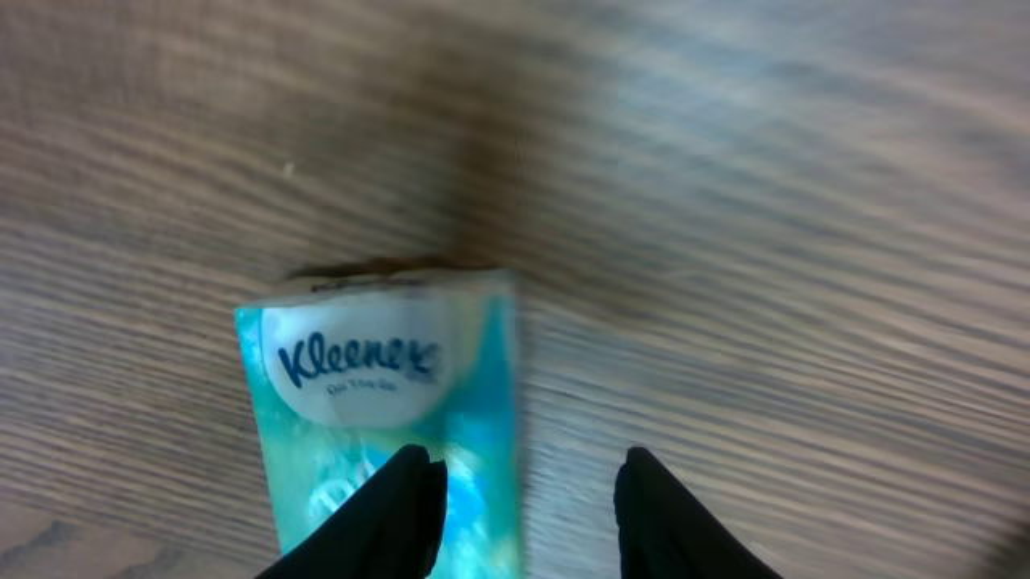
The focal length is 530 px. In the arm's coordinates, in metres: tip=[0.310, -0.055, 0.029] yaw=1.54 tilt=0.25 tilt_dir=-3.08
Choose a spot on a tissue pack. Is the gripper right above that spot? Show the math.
Tissue pack: pixel (379, 404)
Spot straight below the gripper: (513, 433)
Error right in the image ≈ -0.026 m
Error up in the image ≈ 0.009 m
Image right, in the arm's axes = (cos(yaw), sin(yaw)) = (cos(1.54), sin(1.54)) = (0.031, 1.000)
Image up, in the arm's axes = (-sin(yaw), cos(yaw)) = (-1.000, 0.031)
Move = error right × image right + error up × image up = -0.026 × (0.031, 1.000) + 0.009 × (-1.000, 0.031) = (-0.010, -0.026) m
New position = tip + move = (0.310, -0.055) + (-0.010, -0.026) = (0.300, -0.081) m
Distance to move = √((-0.010)² + (-0.026)²) = 0.028 m
Lined up (within 0.02 m)? 0.028 ≥ 0.02, so no
